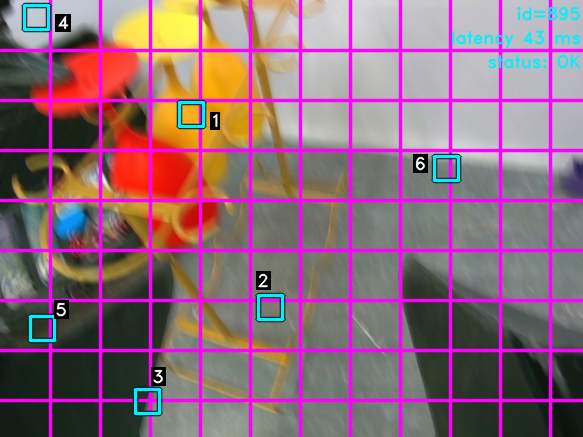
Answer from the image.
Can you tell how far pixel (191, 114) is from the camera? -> 38.1 cm.
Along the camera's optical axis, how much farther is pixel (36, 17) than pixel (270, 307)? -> 17.9 cm.
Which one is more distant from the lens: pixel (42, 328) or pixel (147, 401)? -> Pixel (147, 401).
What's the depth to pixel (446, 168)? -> 63.0 cm.
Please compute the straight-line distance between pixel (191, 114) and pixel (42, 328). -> 32.7 cm.
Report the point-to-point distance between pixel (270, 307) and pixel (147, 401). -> 42.5 cm.
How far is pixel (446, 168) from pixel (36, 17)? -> 77.9 cm.
